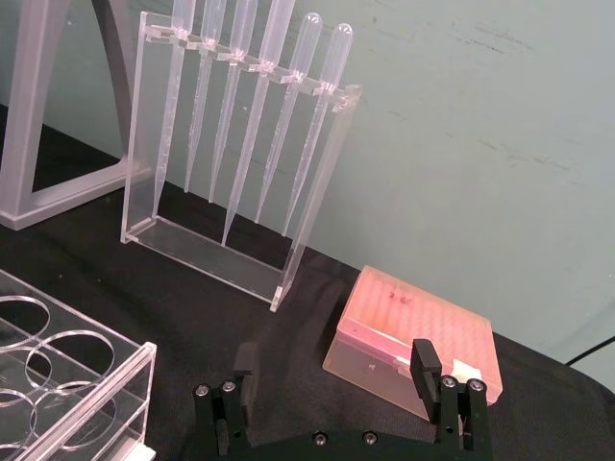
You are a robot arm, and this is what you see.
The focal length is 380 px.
Please tell me the depth of the point at (230,235) as seen from the camera. 15.7 inches from the camera.
Estimate the distance that separates the point at (172,220) and the point at (153,411). I get 8.2 inches.
In terms of depth, which comes first from the camera: the point at (442,254) or the point at (172,220)? The point at (172,220), it seems.
what is distance of the point at (158,219) to the camera 14.4 inches from the camera.
What depth does the camera see the point at (330,282) at? Approximately 14.8 inches.
